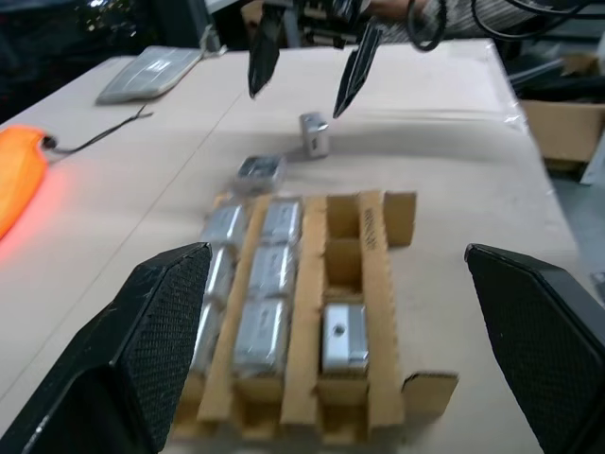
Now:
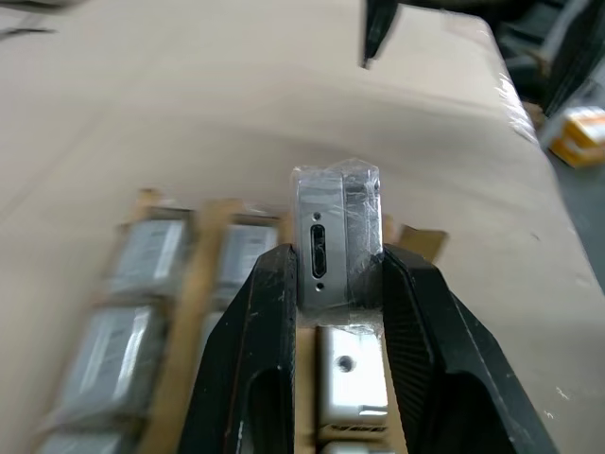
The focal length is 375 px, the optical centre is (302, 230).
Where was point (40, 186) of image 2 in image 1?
[152, 207]
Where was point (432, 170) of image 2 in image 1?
[430, 163]
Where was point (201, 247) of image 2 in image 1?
[253, 219]
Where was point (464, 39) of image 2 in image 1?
[469, 60]
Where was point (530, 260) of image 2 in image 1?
[509, 216]
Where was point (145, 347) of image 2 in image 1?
[221, 270]
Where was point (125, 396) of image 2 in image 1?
[212, 293]
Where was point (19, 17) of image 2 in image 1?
[129, 107]
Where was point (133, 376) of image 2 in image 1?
[216, 284]
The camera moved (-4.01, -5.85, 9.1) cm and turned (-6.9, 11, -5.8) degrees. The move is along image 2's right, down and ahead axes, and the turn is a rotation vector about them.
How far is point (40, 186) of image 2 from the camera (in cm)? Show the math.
In image 1: (152, 207)
Lens distortion: small
With the camera's turn undone = (152, 207) rotated by (6.9, -11, 5.8) degrees = (63, 135)
Parallax in y = 135 - 186 = -51 px
Pixels from centre = 135 - 230 = -95 px
Depth = (focal length × move down - pixels from centre × move ahead) / parallax = (375 × (-5.85) - (-95) × 9.1) / (-51) = (-2193.75 - (-864.5)) / (-51) = -1329.25 / (-51) = 26.1 cm
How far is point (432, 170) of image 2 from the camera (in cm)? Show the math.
In image 1: (430, 163)
Lens distortion: small
With the camera's turn undone = (430, 163) rotated by (6.9, -11, 5.8) degrees = (364, 129)
Parallax in x = 364 - 432 = -68 px
Pixels from centre = 364 - 302 = 62 px
Depth = (focal length × move right - pixels from centre × move ahead) / parallax = (375 × (-4.01) - 62 × 9.1) / (-68) = (-1503.75 - 564.2) / (-68) = -2067.95 / (-68) = 30.4 cm
